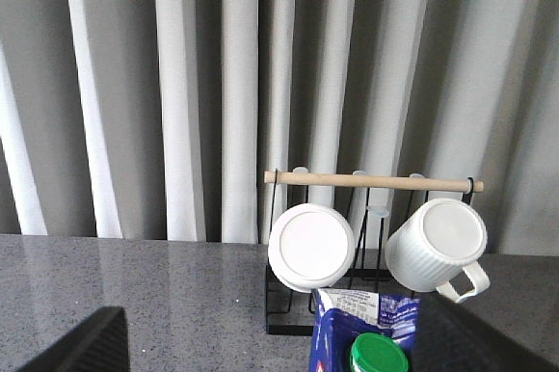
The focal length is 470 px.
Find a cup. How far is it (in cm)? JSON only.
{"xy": [439, 243], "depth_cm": 47.3}
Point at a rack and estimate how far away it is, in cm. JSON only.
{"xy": [280, 298], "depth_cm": 59.7}
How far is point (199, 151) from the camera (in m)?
0.674
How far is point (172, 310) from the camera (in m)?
0.577
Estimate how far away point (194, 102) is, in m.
0.630
